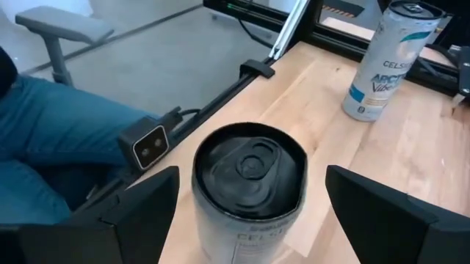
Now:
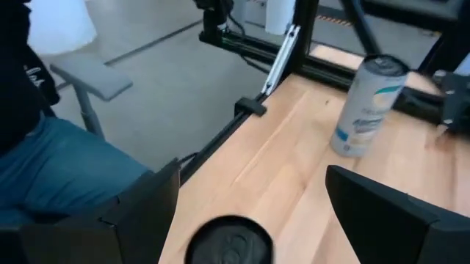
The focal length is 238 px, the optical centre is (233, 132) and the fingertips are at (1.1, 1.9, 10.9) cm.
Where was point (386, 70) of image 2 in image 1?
[416, 14]
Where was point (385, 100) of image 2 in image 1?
[412, 50]
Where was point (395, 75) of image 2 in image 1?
[426, 19]
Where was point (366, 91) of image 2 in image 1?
[390, 39]
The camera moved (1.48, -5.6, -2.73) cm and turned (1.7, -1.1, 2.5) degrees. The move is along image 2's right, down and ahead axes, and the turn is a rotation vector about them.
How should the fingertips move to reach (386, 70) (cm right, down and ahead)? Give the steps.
Same point in image 1: (416, 14)
Lens distortion: small
With the camera's turn undone = (416, 14) rotated by (-1.7, 1.1, -2.5) degrees = (415, 13)
Parallax in y = 13 - 70 = -57 px
Pixels from centre = 13 - 132 = -119 px
Depth = (focal length * move down - pixels from centre * move ahead) / parallax = (238 * (-5.6) - (-119) * (-2.73)) / (-57) = (-1332.8 - 324.87) / (-57) = -1657.67 / (-57) = 29.1 cm
Right of the camera: about 19.0 cm
Down from the camera: about -7.8 cm
From the fingertips = (right, down, depth) - fingertips = (19.0, -7.8, 29.1) - (1.1, 1.9, 10.9) = (17.9, -9.7, 18.2) cm
Between the fingers? no
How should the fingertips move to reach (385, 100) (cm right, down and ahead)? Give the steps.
Same point in image 1: (412, 50)
Lens distortion: small
With the camera's turn undone = (412, 50) rotated by (-1.7, 1.1, -2.5) degrees = (414, 49)
Parallax in y = 49 - 100 = -51 px
Pixels from centre = 49 - 132 = -83 px
Depth = (focal length * move down - pixels from centre * move ahead) / parallax = (238 * (-5.6) - (-83) * (-2.73)) / (-51) = (-1332.8 - 226.59) / (-51) = -1559.39 / (-51) = 30.6 cm
Right of the camera: about 19.9 cm
Down from the camera: about -4.3 cm
From the fingertips = (right, down, depth) - fingertips = (19.9, -4.3, 30.6) - (1.1, 1.9, 10.9) = (18.8, -6.2, 19.7) cm
Between the fingers? no
